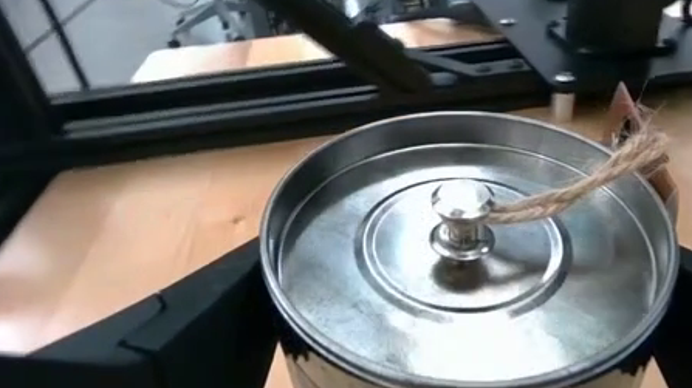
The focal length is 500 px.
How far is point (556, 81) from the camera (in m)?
0.29
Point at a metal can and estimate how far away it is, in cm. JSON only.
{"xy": [469, 326], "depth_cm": 8.2}
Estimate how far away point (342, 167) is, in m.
0.12
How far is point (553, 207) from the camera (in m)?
0.10
